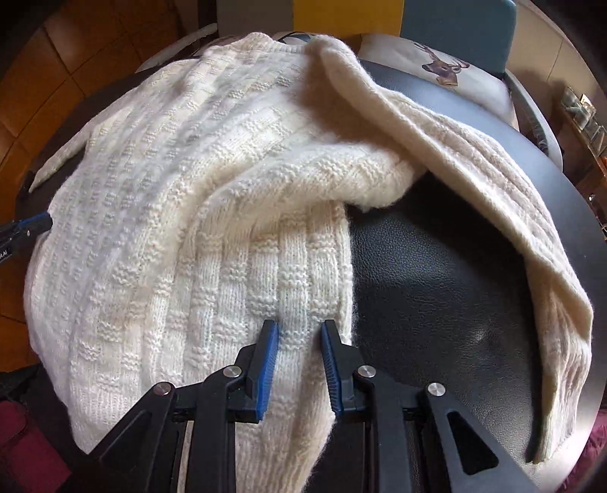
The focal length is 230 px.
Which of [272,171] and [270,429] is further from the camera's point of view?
[272,171]

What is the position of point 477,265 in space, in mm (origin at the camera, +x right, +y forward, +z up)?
(131, 133, 0)

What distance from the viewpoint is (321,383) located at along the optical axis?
0.109 meters

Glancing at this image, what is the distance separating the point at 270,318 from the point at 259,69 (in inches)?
11.20

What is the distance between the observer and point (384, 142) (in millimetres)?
143

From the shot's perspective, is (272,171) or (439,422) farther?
(272,171)

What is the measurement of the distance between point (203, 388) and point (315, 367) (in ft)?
0.203

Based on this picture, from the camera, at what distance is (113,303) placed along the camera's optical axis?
0.384 ft

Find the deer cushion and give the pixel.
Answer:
[440, 68]

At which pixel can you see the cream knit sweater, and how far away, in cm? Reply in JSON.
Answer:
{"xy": [197, 197], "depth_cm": 14.0}

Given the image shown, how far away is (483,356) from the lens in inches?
4.48

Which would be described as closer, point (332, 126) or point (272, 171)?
point (272, 171)

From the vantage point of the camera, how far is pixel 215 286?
0.129m

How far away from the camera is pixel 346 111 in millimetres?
168

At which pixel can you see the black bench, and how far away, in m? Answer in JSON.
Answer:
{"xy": [436, 273], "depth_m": 0.132}

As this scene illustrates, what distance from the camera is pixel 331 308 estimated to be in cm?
12.0

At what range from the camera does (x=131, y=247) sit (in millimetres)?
126

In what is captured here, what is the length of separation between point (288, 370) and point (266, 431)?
39mm

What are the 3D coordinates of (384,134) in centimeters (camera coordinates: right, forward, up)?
(6.5, 14.6, 9.8)

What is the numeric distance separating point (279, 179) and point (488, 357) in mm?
183
